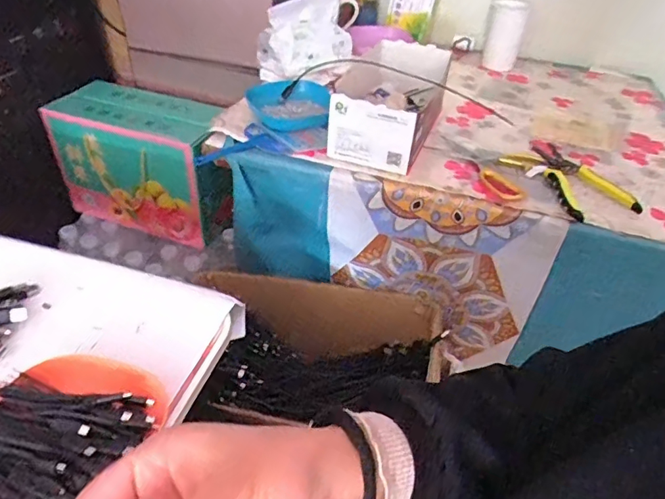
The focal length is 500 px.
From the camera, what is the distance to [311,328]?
879mm

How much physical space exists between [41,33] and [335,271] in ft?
2.263

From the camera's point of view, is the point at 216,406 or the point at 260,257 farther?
the point at 260,257

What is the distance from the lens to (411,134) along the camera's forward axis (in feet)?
2.179

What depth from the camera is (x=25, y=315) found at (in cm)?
48.5

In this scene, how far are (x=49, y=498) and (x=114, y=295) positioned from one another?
0.763 ft

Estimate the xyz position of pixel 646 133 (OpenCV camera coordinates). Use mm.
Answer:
(526, -195, 840)

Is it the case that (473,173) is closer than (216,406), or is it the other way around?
(216,406)

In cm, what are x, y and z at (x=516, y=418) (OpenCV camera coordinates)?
(11.4, 10.5, 30.9)

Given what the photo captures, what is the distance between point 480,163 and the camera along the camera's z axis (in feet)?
2.394

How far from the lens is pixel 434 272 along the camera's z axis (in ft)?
2.499

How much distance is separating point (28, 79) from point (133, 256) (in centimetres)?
37.6

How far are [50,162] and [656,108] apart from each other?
3.838 feet

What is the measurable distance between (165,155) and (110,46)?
319 mm

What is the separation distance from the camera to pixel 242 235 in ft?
2.837

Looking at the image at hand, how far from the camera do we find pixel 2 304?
1.611 feet

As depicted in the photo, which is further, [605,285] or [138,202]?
[138,202]

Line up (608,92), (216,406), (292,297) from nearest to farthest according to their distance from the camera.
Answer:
(216,406) < (292,297) < (608,92)

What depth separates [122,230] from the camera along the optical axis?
103.5cm

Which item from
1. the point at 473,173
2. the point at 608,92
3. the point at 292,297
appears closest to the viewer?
the point at 473,173

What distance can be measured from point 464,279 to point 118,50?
0.815 metres

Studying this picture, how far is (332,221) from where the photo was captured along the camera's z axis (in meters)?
0.753

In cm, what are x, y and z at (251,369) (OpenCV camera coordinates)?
(-11.7, 17.4, 72.2)
